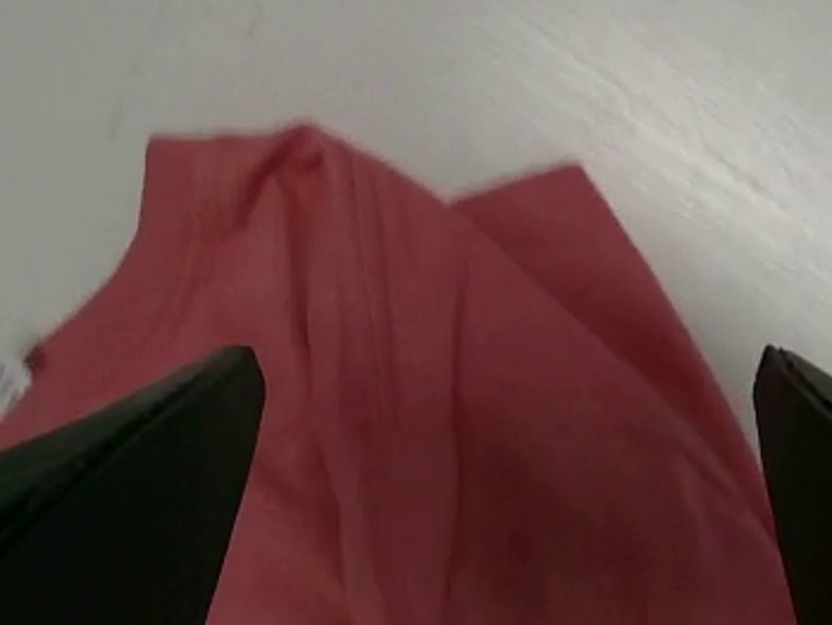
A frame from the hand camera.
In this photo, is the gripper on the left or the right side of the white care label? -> right
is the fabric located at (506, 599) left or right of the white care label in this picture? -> right
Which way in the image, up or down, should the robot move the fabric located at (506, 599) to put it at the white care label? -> up
